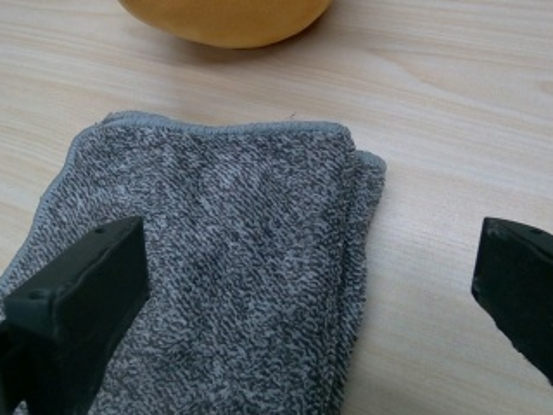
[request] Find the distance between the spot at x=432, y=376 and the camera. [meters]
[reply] 0.131 m
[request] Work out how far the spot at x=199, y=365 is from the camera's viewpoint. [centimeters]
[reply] 13.4 cm
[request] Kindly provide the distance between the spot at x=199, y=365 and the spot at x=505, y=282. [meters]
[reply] 0.101 m
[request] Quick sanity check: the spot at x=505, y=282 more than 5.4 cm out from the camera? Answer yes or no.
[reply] yes
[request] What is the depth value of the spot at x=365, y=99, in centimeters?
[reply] 19.4 cm
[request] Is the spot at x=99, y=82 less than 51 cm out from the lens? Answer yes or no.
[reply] yes
